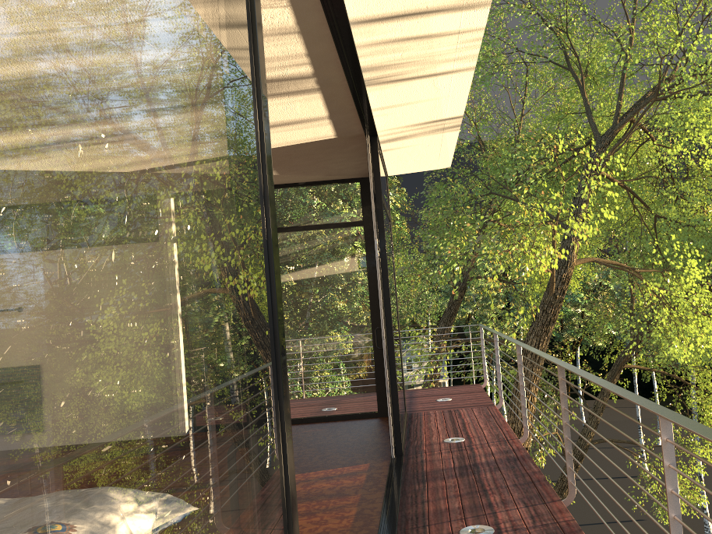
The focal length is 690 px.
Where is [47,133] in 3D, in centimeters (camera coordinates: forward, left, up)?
(45, 19, 8)

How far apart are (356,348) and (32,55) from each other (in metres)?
6.77

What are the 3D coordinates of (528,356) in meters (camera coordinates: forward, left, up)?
(9.78, -2.49, -1.30)

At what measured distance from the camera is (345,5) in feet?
9.89

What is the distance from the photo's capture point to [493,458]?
4.88 m

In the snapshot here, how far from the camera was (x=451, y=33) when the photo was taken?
365cm

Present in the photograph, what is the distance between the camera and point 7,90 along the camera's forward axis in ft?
1.35

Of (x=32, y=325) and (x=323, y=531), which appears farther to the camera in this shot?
(x=323, y=531)

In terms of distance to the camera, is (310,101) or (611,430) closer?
(310,101)

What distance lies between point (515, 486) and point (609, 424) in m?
1.44

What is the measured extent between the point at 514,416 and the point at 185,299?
30.7ft

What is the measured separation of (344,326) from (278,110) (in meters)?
3.29

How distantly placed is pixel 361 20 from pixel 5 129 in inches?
118

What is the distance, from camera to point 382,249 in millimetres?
5334

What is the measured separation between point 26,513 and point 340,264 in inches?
267

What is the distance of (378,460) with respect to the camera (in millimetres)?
5211

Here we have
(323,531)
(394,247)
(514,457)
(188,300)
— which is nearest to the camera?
(188,300)

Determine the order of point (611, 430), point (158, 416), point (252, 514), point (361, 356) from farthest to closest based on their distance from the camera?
1. point (611, 430)
2. point (361, 356)
3. point (252, 514)
4. point (158, 416)

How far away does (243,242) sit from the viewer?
0.92 meters

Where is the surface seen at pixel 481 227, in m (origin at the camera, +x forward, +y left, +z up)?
(12.34, -2.28, 0.71)

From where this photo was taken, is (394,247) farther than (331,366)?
Yes

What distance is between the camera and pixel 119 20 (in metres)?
0.58

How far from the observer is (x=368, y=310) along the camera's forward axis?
7141 mm
